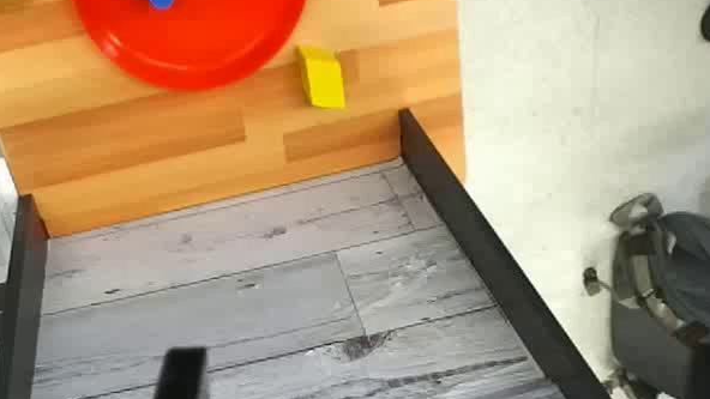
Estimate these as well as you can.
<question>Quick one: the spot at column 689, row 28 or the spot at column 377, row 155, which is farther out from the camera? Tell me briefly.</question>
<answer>The spot at column 689, row 28, it's more distant.</answer>
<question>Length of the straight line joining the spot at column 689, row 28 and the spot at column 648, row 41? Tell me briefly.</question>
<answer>Looks like 64 millimetres.</answer>
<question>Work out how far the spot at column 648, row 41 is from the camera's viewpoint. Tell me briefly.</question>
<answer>Depth: 1397 millimetres.</answer>
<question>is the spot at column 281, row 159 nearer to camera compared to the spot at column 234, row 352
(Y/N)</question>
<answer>N.</answer>
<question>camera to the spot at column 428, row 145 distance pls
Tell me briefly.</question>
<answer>Somewhere near 706 millimetres.</answer>
